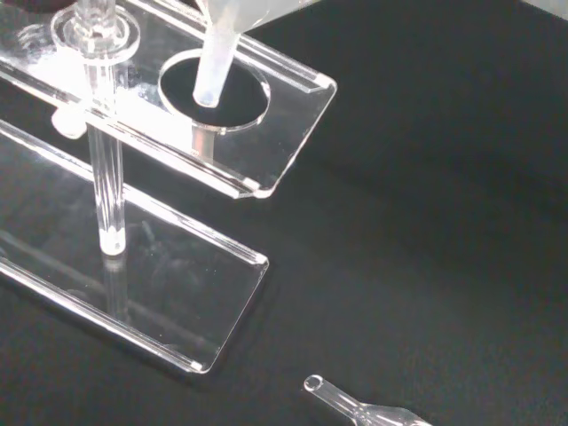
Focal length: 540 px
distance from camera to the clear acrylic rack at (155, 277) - 0.369 meters
